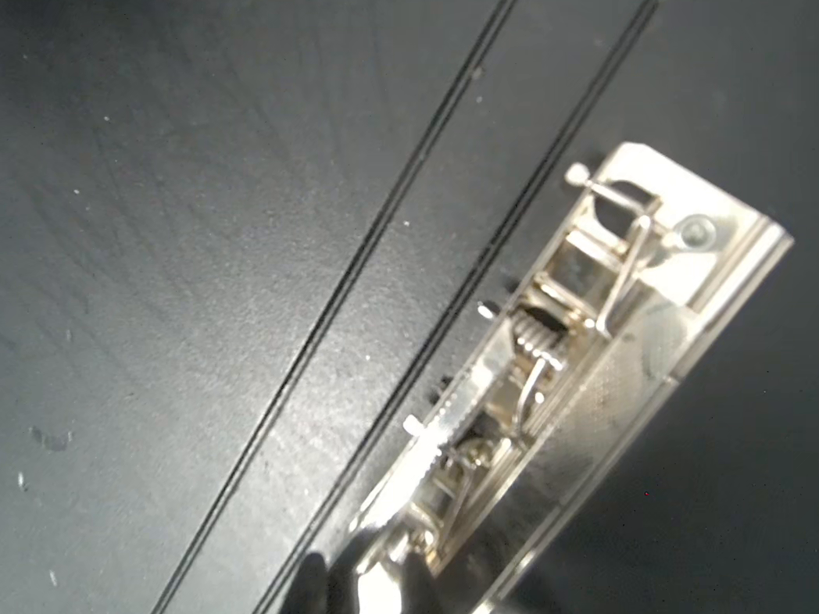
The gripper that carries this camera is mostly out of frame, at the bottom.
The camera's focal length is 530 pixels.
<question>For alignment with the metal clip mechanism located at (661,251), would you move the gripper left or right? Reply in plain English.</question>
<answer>My answer: right.</answer>
